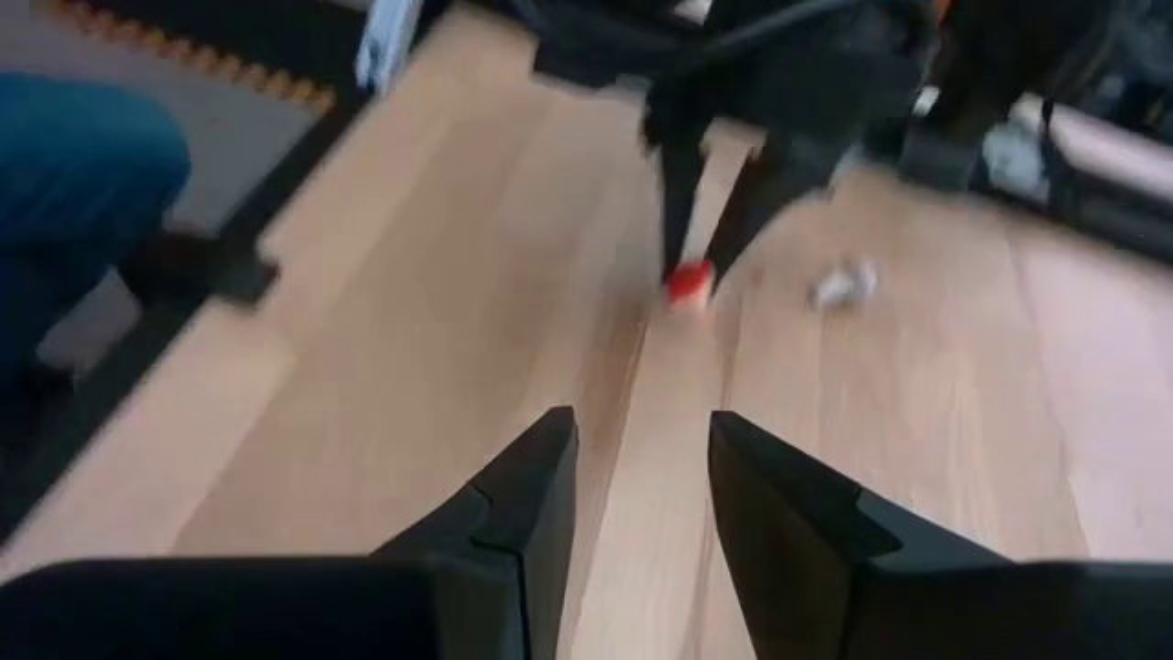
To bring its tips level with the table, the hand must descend 13.3 centimetres.
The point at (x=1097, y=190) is 2.0 centimetres above the table.
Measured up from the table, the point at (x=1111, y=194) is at 2.0 centimetres.
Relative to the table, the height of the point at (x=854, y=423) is 0.0 centimetres.
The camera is 22.9 centimetres above the table.
